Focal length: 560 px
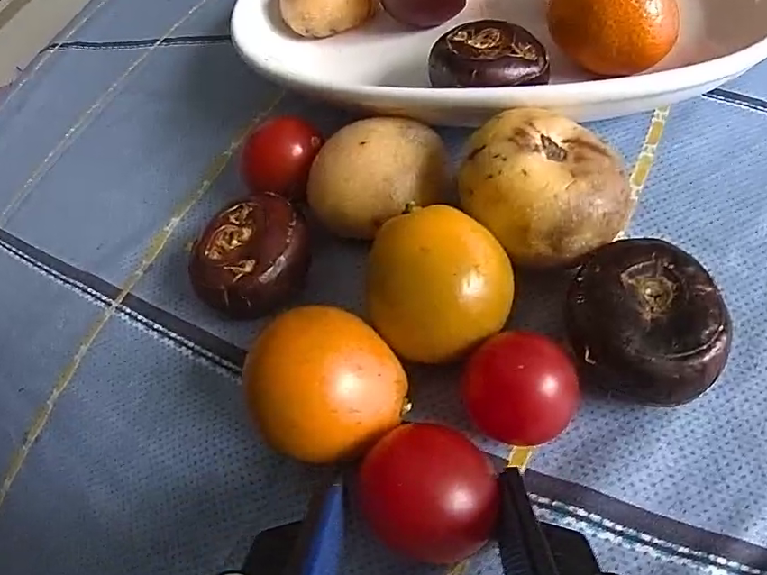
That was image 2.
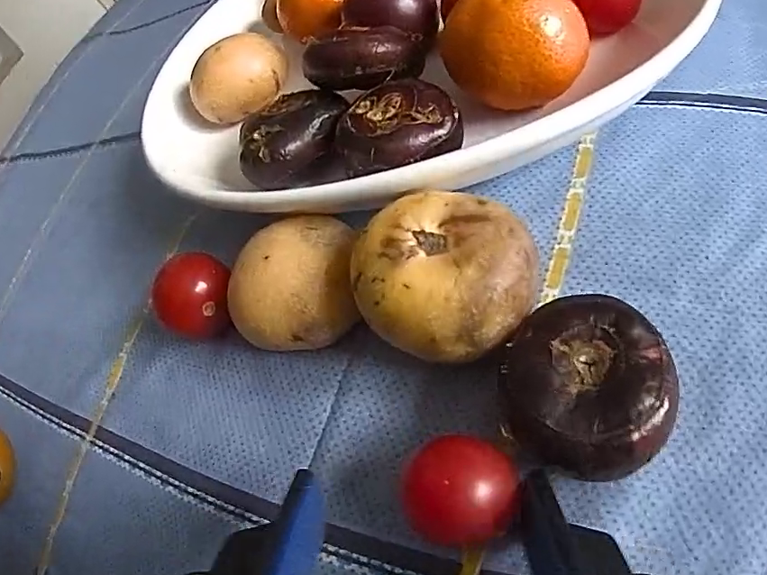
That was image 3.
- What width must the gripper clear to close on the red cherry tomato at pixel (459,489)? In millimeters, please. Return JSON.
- {"value_mm": 26}
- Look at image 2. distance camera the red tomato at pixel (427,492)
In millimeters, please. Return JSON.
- {"value_mm": 106}
